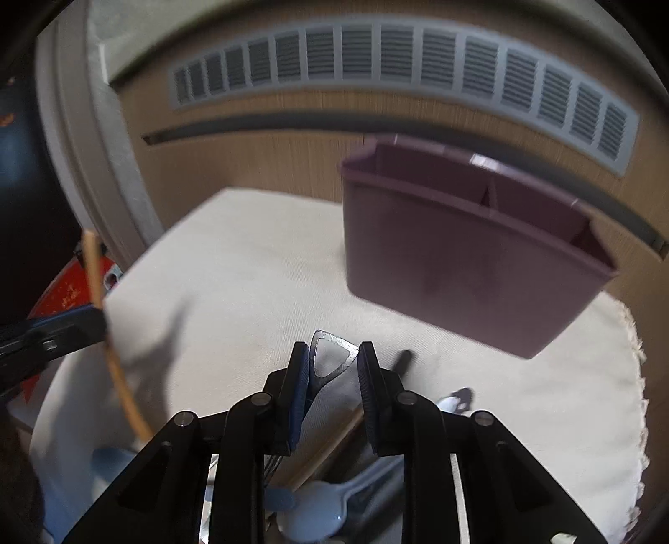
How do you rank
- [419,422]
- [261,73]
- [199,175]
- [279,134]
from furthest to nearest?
[199,175], [279,134], [261,73], [419,422]

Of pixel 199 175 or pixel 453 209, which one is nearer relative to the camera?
pixel 453 209

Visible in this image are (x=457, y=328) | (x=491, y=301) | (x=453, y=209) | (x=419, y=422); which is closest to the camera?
(x=419, y=422)

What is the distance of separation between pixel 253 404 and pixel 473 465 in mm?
71

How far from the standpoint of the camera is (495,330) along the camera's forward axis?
155 millimetres

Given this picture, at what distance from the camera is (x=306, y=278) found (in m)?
0.222

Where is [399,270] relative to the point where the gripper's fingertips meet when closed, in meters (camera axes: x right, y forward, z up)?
(0.042, 0.034, 0.045)

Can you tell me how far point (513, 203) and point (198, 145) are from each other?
1.350 feet

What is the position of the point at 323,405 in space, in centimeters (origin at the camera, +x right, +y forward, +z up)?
(-0.6, 14.9, -7.6)

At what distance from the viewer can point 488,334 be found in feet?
0.529

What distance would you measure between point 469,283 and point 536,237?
0.173 ft

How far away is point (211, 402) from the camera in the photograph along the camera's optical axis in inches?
5.82

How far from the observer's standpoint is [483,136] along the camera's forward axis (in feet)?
0.588

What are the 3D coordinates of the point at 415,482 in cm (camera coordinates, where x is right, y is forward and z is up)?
(1.9, 4.4, -4.6)

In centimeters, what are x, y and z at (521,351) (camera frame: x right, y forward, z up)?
(14.5, 15.5, -5.2)

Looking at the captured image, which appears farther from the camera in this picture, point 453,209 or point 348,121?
point 348,121

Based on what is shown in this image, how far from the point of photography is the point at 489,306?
0.475ft

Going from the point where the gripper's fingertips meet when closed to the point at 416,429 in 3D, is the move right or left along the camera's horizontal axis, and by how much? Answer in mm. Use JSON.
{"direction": "right", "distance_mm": 23}

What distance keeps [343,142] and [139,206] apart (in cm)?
50.0

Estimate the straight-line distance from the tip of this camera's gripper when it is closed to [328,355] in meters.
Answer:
0.045

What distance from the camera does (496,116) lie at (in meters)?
0.160

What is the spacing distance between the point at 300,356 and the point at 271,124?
28.6 cm

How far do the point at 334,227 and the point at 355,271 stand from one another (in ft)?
0.331

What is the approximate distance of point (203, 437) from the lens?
2.48 inches

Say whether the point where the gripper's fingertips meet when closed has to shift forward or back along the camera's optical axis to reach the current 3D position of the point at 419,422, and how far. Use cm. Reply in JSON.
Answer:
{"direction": "back", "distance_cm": 6.4}

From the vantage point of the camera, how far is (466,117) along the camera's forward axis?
175 mm

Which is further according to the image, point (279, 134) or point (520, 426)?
point (279, 134)
